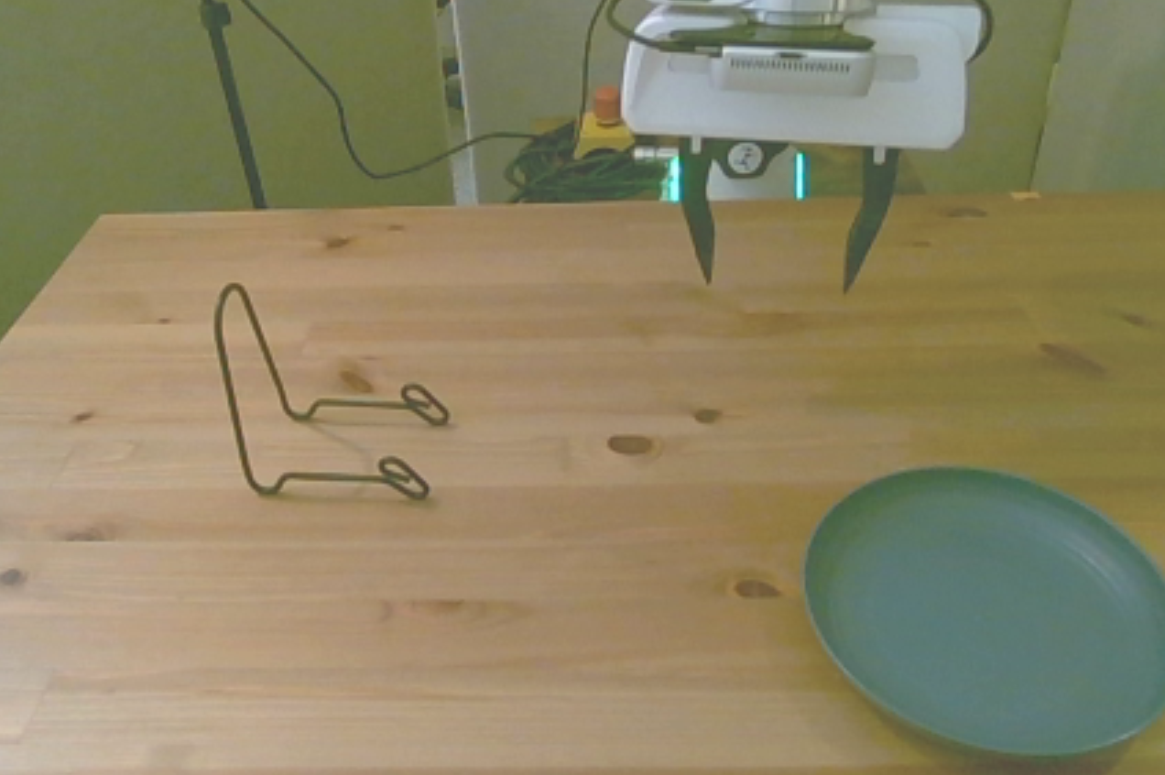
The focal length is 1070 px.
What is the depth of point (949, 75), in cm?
59.6
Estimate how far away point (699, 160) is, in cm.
65.4
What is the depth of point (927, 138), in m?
0.613
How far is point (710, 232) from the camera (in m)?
0.671
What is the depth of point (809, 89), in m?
0.616
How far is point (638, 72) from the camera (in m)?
0.629
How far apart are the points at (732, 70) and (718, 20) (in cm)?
3.3
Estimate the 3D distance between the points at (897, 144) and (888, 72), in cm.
4.4
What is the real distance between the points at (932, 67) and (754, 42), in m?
0.099
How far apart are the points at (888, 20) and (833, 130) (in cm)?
6.8
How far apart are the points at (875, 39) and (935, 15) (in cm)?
3.4
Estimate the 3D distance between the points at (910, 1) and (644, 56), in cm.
15.1
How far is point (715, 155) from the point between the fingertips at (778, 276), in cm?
9.2
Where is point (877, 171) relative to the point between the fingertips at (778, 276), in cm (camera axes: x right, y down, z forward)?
4.9, -6.1, -5.1
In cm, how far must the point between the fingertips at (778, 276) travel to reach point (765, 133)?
10.0
